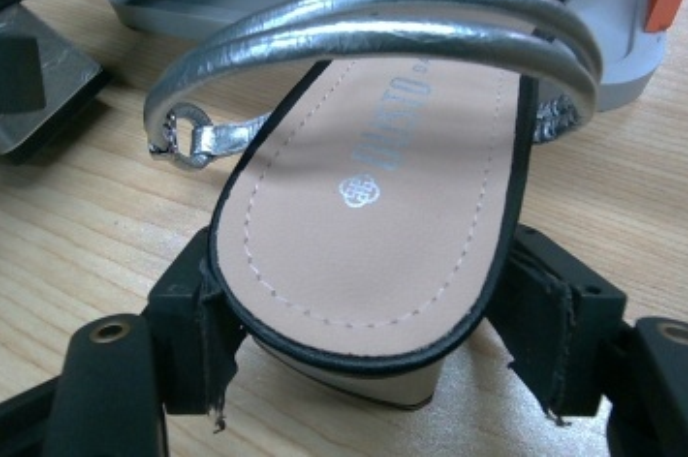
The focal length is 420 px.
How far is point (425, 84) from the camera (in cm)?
8.0
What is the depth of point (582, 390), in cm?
6.5
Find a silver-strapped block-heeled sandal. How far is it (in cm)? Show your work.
Position in the image: (365, 217)
Opposite edges: (186, 54), (512, 230)
Apparent size = sqrt((512 - 186)^2 + (230 - 54)^2) = 370 px
Actual size: about 5.8 cm
Distance = focal length * actual size / apparent size = 420 * 5.8 / 370 = 6.6 cm
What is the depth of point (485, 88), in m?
0.075
